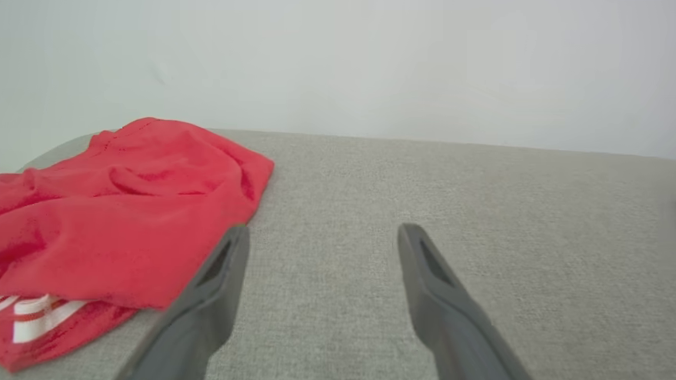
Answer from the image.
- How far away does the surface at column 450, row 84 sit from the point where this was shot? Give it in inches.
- Maybe 22.1 inches.
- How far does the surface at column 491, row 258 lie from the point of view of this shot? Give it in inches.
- Roughly 9.5 inches from the viewpoint.
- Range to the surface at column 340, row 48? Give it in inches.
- Estimated at 21.1 inches.
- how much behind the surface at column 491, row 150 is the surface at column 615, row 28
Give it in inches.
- Looks like 4.9 inches.
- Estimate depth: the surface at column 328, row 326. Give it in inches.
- It's roughly 7.5 inches from the lens.
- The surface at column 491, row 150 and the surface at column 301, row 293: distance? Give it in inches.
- I'd say 11.3 inches.
